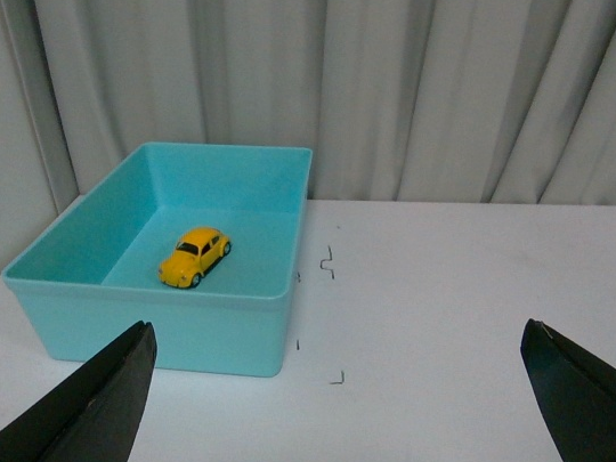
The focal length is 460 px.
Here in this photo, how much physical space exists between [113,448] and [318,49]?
1.789ft

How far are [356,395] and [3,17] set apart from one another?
0.562 meters

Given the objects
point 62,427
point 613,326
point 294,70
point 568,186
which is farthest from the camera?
point 568,186

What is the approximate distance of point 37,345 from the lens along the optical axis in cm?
43.5

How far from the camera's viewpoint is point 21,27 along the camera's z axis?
1.739ft

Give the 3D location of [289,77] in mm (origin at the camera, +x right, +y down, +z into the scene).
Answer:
(-24, -195, 574)

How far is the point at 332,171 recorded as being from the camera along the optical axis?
25.33 inches

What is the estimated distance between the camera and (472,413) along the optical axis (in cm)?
38.7

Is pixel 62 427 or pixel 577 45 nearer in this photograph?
pixel 62 427

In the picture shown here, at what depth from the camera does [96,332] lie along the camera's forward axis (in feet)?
1.268

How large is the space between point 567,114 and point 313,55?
13.53 inches

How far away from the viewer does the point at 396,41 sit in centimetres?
54.2

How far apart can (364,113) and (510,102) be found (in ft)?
0.622

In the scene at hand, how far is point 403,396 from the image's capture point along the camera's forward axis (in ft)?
1.309

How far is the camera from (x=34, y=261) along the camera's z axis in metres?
0.388

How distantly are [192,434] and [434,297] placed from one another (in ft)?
0.965

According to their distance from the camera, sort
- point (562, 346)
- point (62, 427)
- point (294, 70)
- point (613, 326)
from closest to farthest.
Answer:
point (62, 427), point (562, 346), point (613, 326), point (294, 70)

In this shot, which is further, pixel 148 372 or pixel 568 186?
pixel 568 186

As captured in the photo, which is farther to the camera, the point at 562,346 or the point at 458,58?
the point at 458,58

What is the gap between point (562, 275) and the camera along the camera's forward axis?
56.2cm

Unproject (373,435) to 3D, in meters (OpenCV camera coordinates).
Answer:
(0.052, 0.164, 0.366)

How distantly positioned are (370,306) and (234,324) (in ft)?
0.599

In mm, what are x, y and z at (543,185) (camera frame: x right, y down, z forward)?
(340, -66, 668)
